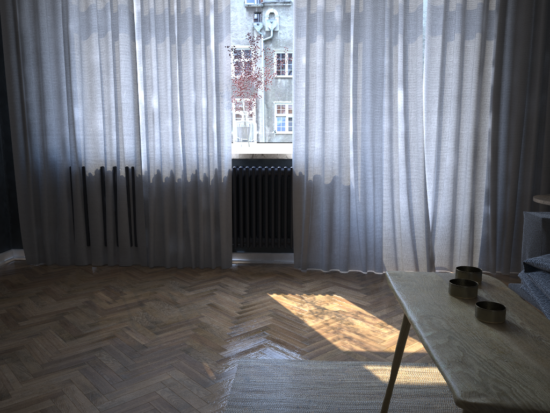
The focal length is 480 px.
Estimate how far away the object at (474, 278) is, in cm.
122.5
